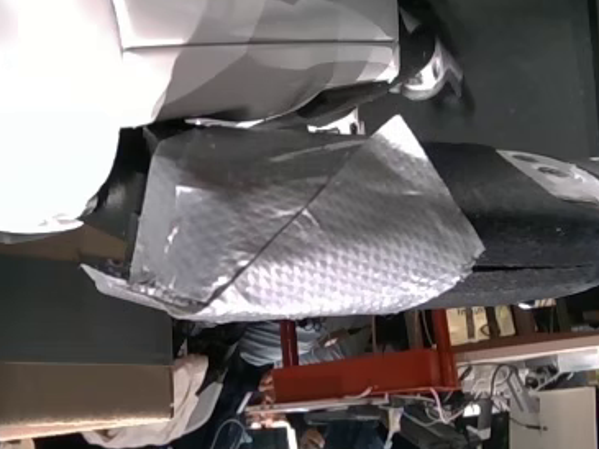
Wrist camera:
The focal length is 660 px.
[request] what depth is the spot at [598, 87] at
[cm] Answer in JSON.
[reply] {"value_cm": 22.3}
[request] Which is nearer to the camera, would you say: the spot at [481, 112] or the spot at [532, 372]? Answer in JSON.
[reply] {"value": "spot at [481, 112]"}
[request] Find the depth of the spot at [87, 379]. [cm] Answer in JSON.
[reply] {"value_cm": 25.1}
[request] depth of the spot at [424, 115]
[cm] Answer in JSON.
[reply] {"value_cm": 23.2}
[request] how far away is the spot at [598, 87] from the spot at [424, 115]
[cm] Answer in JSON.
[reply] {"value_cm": 5.5}
